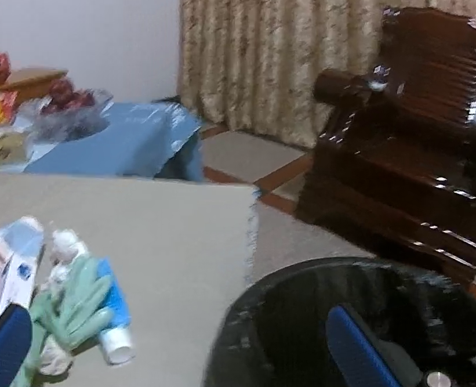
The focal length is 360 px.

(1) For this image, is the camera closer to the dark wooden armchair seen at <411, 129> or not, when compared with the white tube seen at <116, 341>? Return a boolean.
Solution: false
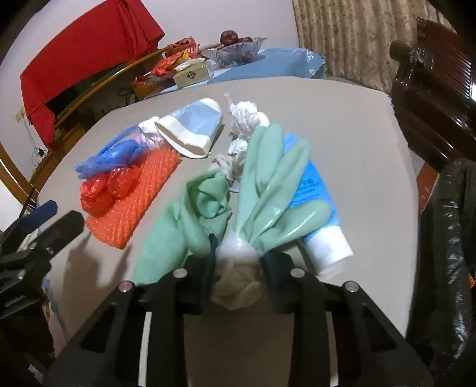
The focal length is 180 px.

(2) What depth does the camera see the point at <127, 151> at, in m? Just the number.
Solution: 0.2
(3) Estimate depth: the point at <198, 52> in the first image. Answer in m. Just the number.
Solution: 2.5
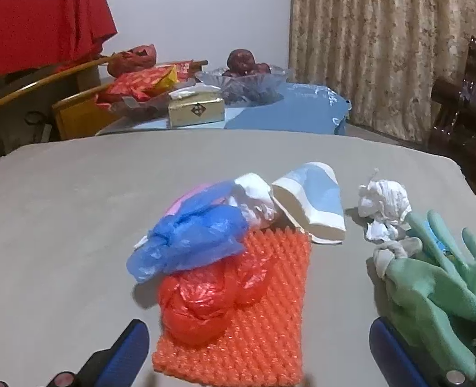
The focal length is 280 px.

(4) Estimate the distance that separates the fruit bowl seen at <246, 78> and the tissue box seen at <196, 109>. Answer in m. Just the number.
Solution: 0.2
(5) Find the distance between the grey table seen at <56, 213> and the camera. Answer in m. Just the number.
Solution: 0.3
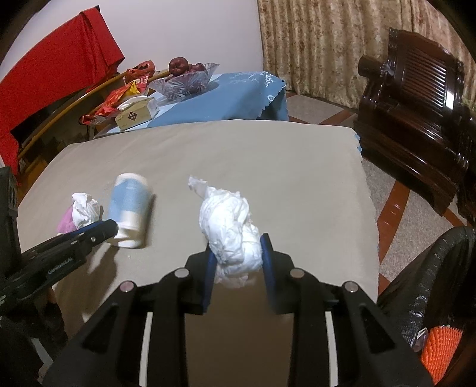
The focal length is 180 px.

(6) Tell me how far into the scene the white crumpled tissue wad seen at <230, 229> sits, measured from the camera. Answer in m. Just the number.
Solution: 0.1
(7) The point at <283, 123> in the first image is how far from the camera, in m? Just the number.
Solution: 2.4
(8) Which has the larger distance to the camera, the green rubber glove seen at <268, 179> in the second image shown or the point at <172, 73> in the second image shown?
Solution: point at <172, 73> in the second image shown
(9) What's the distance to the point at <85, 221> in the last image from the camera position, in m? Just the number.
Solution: 0.2
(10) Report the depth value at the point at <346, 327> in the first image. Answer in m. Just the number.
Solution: 0.1
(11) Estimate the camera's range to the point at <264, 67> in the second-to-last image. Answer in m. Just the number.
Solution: 0.7
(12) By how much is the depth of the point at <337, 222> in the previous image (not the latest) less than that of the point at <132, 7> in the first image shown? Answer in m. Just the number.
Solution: 1.9
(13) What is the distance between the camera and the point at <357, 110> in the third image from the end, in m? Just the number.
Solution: 0.2
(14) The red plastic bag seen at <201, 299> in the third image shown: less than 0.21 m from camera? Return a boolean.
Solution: true
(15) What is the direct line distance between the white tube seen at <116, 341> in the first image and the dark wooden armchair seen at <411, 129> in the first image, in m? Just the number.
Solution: 1.7
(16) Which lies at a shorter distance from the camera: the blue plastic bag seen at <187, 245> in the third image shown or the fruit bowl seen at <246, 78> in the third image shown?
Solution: blue plastic bag
